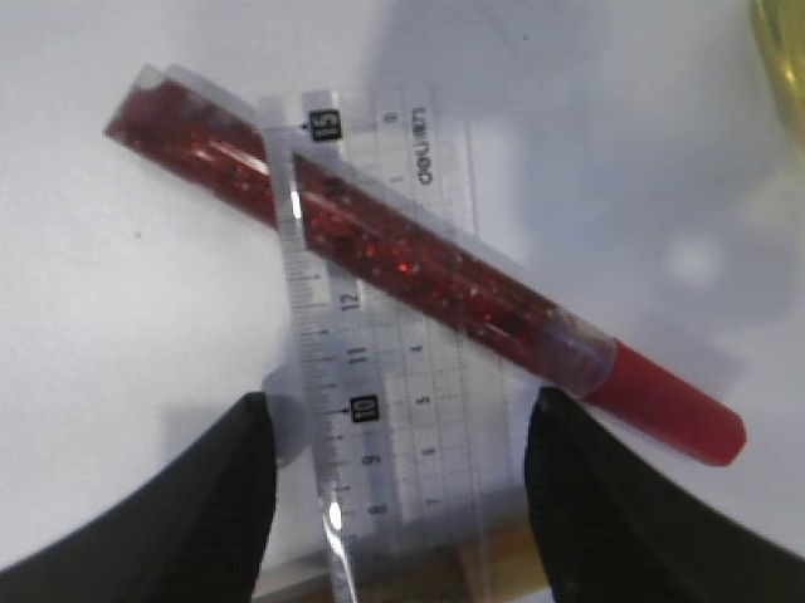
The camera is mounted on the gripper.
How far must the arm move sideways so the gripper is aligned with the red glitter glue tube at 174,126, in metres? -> To line the gripper up with the red glitter glue tube at 174,126, it needs to move 0.037 m left.
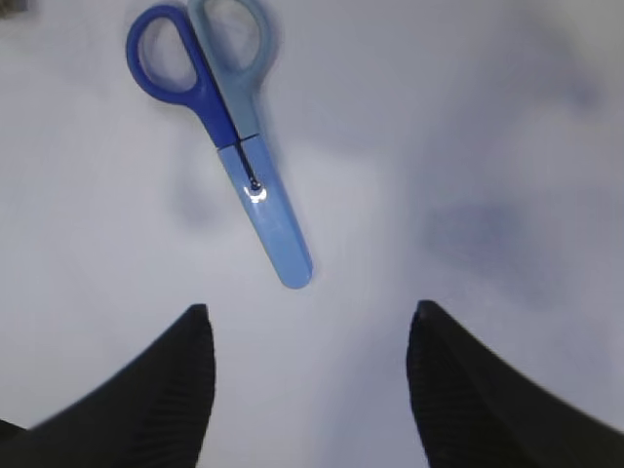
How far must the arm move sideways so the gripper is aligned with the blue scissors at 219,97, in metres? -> To line the gripper up with the blue scissors at 219,97, it needs to move 0.032 m left.
